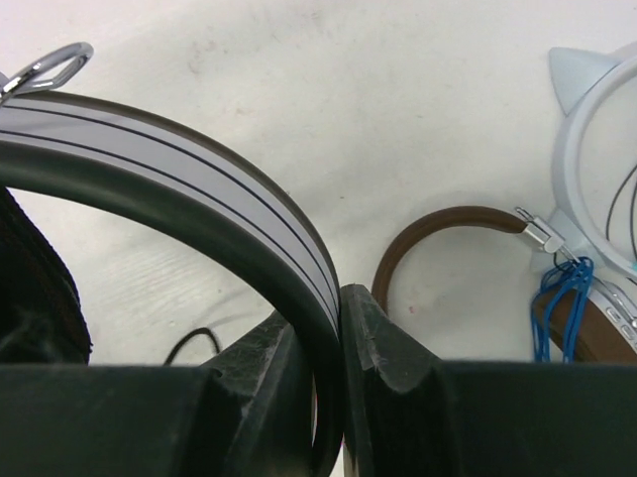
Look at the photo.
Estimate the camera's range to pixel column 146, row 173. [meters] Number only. 0.080
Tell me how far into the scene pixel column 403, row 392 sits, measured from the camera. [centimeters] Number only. 4.2
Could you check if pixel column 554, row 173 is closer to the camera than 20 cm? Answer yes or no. No.
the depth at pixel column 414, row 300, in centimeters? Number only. 33.6
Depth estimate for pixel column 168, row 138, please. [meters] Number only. 0.092
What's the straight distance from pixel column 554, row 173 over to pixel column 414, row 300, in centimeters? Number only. 14.2
